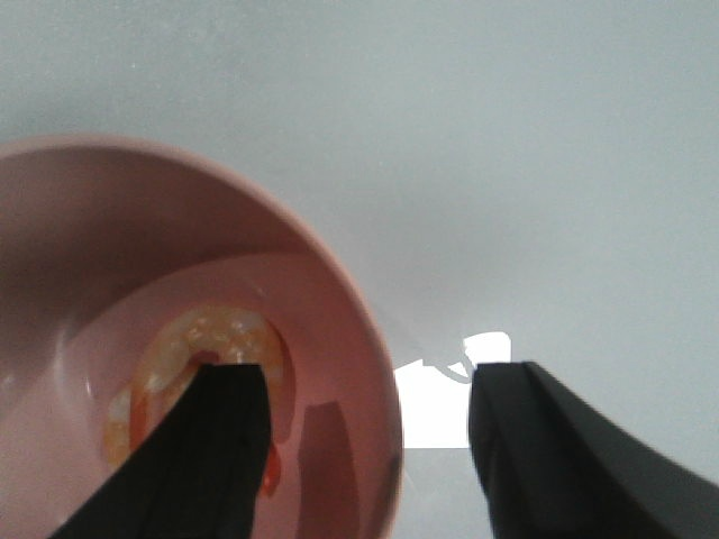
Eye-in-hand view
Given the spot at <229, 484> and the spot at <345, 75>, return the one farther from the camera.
The spot at <345, 75>
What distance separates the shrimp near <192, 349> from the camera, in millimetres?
166 mm
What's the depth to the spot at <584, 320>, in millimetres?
184 mm
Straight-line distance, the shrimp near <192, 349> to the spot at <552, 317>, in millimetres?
115 mm
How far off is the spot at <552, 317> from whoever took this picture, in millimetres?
184 mm
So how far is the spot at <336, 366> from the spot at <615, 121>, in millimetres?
118 mm
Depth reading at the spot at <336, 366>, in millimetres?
165 mm
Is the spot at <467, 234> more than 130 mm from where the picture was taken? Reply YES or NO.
YES
